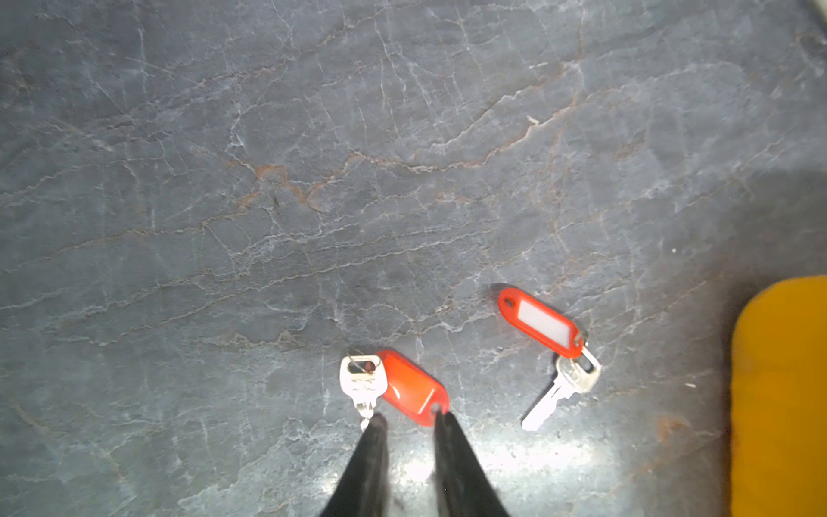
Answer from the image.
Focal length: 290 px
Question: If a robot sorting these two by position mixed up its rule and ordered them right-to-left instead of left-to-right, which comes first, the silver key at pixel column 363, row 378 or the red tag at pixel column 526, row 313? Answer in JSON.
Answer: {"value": "the red tag"}

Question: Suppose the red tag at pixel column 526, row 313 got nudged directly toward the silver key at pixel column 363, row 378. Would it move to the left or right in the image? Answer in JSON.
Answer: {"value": "left"}

